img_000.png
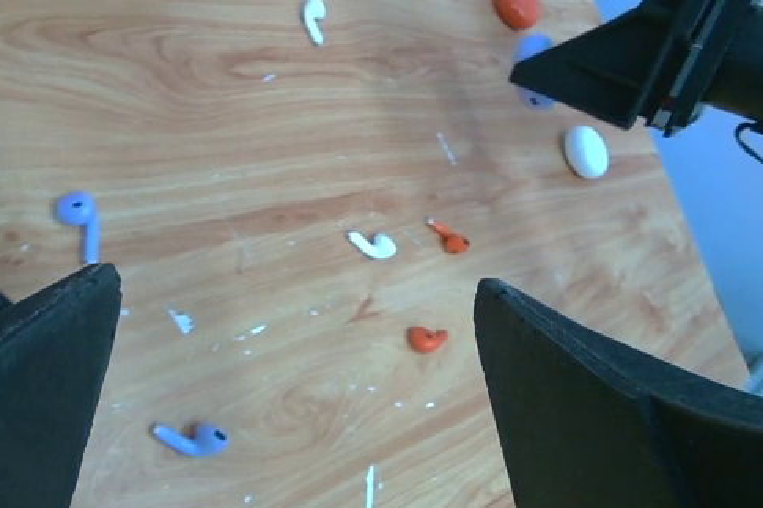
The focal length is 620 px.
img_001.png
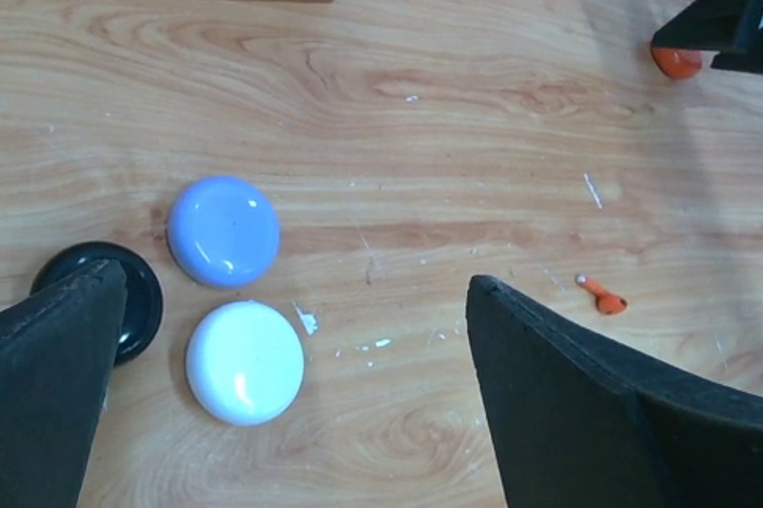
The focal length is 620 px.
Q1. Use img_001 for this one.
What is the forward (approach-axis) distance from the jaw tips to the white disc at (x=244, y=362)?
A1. Approximately 2.7 centimetres.

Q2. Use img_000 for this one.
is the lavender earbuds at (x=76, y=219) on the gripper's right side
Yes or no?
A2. No.

